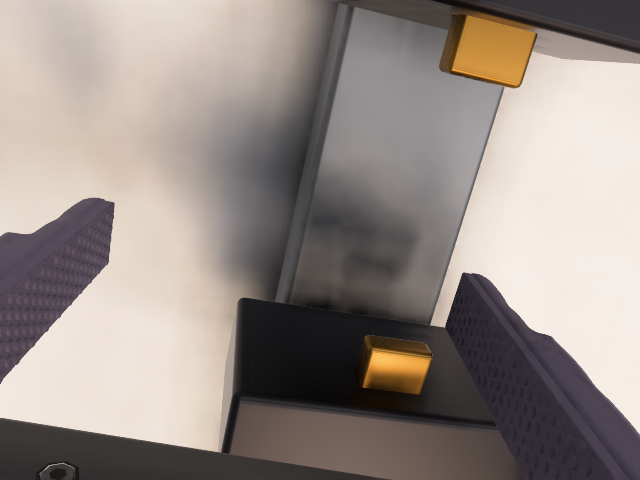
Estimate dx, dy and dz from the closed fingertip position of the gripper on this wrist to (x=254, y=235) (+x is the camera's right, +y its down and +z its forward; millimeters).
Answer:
(-19, -12, 59)

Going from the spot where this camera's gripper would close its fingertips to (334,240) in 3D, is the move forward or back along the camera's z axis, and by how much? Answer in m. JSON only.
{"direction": "forward", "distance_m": 0.030}

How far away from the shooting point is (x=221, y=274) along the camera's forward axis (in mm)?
271

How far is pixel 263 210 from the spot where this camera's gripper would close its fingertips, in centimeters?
6.2

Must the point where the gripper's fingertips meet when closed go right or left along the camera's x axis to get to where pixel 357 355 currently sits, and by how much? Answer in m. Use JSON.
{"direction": "right", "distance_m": 0.026}

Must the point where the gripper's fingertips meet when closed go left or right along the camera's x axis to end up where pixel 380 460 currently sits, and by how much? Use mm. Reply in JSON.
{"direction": "right", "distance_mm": 32}

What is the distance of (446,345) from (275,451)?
92 millimetres

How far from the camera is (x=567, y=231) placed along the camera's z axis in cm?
28.5

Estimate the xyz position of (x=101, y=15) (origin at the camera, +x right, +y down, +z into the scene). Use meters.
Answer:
(-0.089, -0.091, 0.227)

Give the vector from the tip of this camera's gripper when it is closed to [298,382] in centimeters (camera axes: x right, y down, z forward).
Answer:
(0.5, 3.8, -2.1)

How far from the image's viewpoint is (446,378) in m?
0.211

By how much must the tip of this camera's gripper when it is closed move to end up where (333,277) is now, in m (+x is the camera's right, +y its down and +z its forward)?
(0.018, 0.006, 0.036)

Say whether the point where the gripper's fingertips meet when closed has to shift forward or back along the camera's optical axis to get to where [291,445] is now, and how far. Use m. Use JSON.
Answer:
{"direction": "back", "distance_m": 0.026}

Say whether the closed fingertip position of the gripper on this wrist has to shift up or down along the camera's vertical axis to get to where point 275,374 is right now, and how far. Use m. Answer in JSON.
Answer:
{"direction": "down", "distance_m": 0.035}

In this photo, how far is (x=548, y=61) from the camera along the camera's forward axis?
254 millimetres

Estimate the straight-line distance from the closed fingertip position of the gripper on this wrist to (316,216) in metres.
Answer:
0.034

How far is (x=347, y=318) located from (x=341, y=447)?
0.067 meters

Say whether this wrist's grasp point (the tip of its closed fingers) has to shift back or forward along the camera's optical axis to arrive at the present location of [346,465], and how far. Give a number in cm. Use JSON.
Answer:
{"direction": "back", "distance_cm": 2.1}

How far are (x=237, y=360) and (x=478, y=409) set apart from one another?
86 mm

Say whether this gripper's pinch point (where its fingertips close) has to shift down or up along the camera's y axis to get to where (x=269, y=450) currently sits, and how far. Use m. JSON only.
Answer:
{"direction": "down", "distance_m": 0.058}
